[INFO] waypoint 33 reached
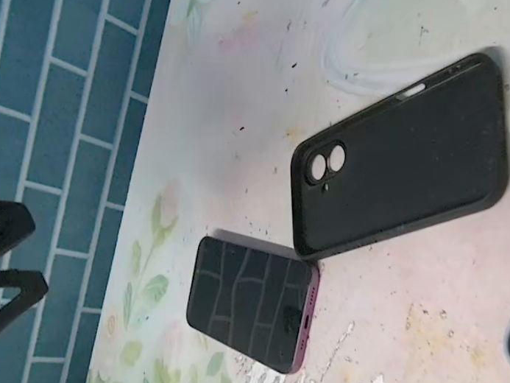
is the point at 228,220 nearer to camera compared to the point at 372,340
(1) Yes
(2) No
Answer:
2
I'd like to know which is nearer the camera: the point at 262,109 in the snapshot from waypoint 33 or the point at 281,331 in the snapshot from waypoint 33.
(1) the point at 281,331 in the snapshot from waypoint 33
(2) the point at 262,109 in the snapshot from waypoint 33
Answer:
1
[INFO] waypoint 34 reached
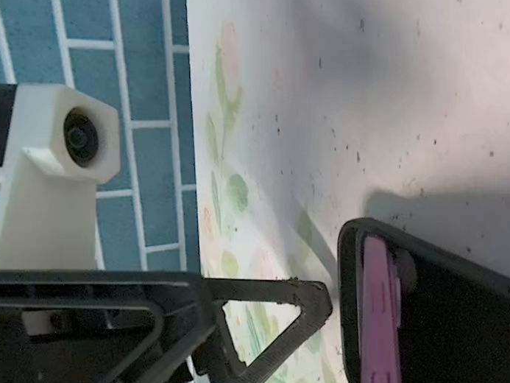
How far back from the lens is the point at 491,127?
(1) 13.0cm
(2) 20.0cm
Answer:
1
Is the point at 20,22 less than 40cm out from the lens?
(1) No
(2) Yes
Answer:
1
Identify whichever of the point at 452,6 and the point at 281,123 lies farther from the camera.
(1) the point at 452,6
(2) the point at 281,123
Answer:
2
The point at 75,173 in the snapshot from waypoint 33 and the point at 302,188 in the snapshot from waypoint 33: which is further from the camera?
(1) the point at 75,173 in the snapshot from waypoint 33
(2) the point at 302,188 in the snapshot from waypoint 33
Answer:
1
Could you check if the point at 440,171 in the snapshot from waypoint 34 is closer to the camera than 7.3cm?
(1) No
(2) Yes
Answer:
1
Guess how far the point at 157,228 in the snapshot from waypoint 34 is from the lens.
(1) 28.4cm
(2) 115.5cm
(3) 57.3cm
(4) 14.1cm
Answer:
3
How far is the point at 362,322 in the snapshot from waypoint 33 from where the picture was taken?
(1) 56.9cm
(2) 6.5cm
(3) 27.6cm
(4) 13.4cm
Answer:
3
